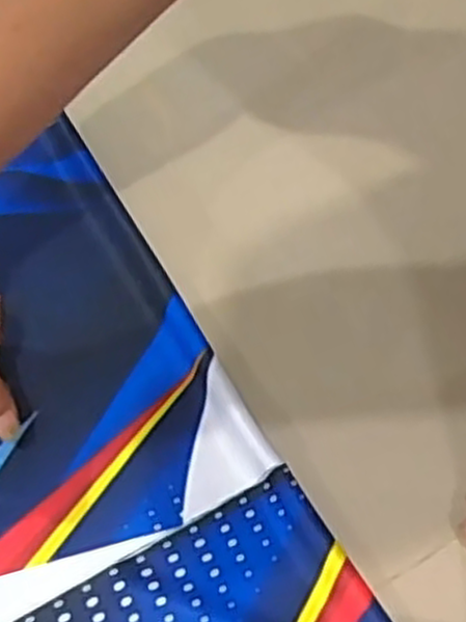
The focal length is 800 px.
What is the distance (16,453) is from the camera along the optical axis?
1.600 feet

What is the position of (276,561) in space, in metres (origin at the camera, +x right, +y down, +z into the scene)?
(0.023, 0.140, 0.466)

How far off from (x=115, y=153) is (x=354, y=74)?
218 millimetres

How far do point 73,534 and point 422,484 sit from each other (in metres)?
0.209

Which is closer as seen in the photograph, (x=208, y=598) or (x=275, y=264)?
(x=208, y=598)

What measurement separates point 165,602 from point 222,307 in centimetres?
19.3

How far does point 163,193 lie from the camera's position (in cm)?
59.7

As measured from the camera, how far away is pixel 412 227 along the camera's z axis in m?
0.598

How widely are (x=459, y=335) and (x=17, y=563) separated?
1.042 ft

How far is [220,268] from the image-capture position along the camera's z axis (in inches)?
22.32

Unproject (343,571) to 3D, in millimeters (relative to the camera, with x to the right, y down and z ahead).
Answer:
(59, 143, 459)

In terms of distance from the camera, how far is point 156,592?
17.83 inches

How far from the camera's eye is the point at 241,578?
46.1 centimetres

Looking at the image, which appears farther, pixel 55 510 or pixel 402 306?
pixel 402 306

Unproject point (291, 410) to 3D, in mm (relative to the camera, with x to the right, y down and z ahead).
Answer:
(36, 62, 517)

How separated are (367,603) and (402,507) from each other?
64 mm

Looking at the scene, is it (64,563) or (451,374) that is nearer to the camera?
(64,563)

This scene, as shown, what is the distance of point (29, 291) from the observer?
0.548 meters

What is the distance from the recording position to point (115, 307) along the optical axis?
54.4 centimetres

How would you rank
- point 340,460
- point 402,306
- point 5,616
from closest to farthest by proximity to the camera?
1. point 5,616
2. point 340,460
3. point 402,306

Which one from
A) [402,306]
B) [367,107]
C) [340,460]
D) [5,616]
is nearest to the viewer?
[5,616]

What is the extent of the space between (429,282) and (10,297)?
11.50 inches

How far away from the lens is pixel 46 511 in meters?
0.471
